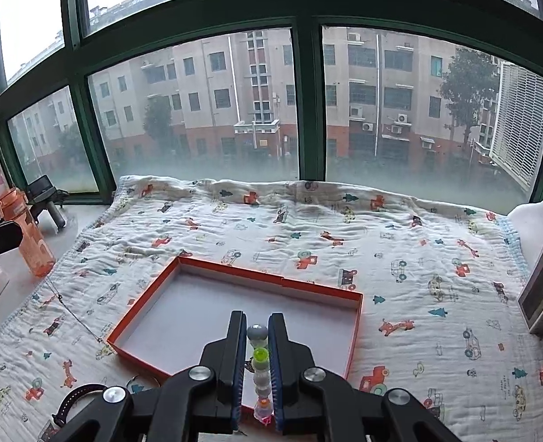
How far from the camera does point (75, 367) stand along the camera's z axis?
285 mm

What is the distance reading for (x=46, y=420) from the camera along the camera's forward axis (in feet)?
0.66

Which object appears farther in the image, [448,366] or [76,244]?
[76,244]

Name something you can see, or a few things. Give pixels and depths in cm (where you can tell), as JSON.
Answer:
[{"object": "chain", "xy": [73, 313]}, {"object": "orange-rimmed shallow box", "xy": [146, 293], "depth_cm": 37.7}]

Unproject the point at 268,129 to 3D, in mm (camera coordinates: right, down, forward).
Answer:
(-5, -201, 590)

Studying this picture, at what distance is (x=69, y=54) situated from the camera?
1.690 feet

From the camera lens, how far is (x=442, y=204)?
53.3 centimetres

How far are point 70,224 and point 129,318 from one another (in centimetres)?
54.3

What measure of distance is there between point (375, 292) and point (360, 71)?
41.1 centimetres

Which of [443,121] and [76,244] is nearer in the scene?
[443,121]

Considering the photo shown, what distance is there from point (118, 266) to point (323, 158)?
47.5 centimetres

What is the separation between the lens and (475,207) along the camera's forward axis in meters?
0.55

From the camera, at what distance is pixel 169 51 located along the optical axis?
520 mm

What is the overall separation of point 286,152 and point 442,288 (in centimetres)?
42.0

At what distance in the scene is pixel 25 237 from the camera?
0.44 meters

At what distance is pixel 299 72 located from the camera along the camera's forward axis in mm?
477

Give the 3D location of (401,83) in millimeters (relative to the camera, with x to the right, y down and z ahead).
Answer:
(260, -279, 464)

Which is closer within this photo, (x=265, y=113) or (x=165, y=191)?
(x=265, y=113)
